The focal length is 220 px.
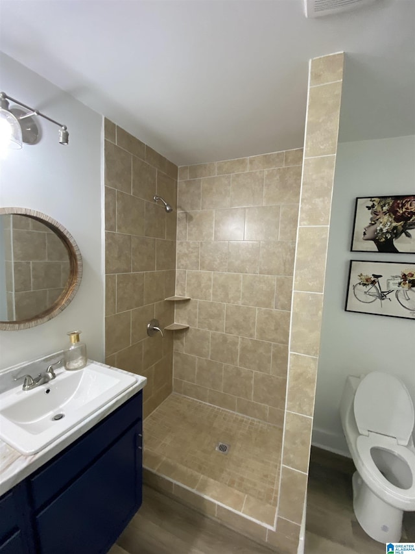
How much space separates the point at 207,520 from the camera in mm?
1340

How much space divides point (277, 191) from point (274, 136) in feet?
1.35

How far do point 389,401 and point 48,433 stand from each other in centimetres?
193

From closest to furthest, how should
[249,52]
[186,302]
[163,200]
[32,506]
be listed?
[32,506]
[249,52]
[163,200]
[186,302]

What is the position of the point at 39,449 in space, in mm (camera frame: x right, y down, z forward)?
(-561, 573, 731)

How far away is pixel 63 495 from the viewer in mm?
815

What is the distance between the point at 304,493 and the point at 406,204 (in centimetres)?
184

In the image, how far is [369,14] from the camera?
75 centimetres

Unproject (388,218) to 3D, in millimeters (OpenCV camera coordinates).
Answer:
(1267, -408, 1532)

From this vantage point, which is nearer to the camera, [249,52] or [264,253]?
[249,52]

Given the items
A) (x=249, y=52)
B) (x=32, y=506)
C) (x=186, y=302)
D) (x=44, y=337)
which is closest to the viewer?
(x=32, y=506)

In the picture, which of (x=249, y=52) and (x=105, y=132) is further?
(x=105, y=132)

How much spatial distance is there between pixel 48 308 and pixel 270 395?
186cm

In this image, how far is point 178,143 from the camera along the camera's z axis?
1.72m

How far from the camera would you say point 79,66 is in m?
1.02

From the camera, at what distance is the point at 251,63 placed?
97 cm

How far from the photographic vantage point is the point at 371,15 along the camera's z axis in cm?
76

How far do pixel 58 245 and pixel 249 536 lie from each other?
1.98 metres

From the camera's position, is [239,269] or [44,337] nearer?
[44,337]

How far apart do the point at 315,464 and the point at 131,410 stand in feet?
5.09

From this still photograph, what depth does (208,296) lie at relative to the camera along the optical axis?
7.02ft

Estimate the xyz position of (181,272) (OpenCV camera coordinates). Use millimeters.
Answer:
(-262, -46, 2238)

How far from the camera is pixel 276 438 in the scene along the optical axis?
187 centimetres
